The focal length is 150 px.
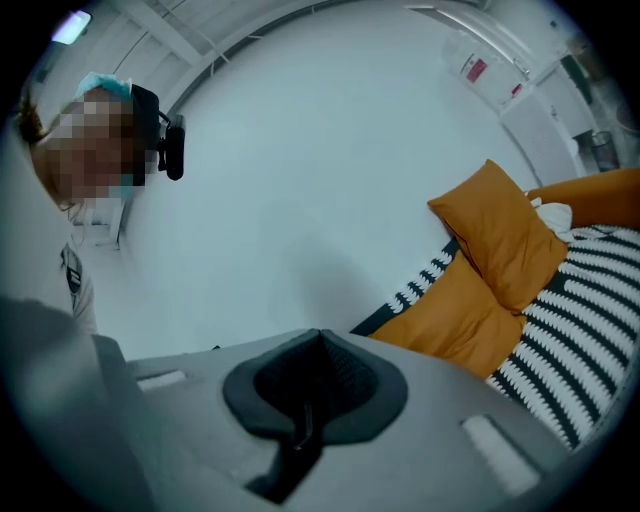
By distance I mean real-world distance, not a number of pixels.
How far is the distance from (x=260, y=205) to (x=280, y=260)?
28.5 centimetres

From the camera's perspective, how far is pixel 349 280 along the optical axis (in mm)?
639

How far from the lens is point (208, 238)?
2.485 ft

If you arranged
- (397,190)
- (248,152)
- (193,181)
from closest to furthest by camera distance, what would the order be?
(397,190)
(248,152)
(193,181)

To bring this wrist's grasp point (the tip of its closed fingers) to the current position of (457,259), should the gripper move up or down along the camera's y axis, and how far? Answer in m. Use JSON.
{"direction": "up", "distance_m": 0.040}

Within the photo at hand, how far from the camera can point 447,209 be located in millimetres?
462

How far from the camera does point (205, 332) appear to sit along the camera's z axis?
0.849m

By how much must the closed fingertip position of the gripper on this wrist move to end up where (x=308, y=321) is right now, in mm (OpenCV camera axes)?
(-46, 266, 589)

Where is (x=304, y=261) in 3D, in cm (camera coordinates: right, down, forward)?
(-6.6, 2.5, 66.8)

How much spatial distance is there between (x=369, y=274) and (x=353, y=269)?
0.072 m

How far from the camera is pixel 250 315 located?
0.754m

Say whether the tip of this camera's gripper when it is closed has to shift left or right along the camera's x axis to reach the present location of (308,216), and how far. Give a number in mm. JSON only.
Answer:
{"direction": "left", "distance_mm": 41}

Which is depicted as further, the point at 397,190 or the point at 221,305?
the point at 221,305

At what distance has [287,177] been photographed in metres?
0.645

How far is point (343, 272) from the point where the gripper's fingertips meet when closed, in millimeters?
545

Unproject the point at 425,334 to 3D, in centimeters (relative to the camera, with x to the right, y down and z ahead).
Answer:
(33.2, 24.6, 38.2)

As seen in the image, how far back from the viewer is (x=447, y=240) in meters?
0.539

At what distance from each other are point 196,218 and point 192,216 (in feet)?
0.152

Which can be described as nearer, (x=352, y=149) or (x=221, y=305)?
(x=352, y=149)

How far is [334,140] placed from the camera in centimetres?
59.0

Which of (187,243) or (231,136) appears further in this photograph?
(187,243)

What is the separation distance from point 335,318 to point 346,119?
3.120 feet

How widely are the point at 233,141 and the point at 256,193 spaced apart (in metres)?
0.400

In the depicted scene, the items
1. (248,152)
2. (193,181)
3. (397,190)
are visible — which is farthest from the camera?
(193,181)

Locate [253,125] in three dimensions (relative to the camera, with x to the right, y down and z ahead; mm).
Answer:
(-370, -733, 649)

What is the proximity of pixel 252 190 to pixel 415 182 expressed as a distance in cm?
76.0

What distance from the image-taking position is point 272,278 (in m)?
0.705
